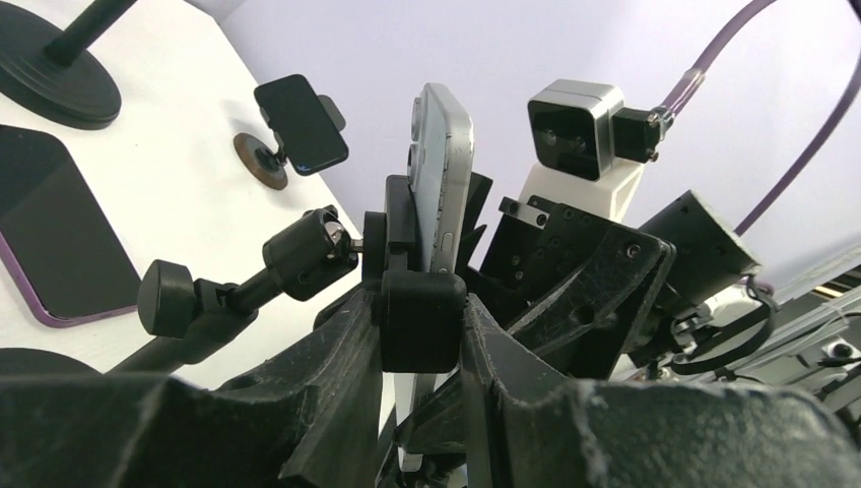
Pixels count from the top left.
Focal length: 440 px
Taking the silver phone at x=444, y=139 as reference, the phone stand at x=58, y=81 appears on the left side in the photo.
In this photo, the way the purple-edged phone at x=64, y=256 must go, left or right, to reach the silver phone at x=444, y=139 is right.
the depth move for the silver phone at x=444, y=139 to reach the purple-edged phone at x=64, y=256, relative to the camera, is farther
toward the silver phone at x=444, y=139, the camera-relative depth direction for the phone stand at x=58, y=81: closer
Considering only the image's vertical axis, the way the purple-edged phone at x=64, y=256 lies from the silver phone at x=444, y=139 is down.
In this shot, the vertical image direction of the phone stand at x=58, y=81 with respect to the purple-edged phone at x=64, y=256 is up.
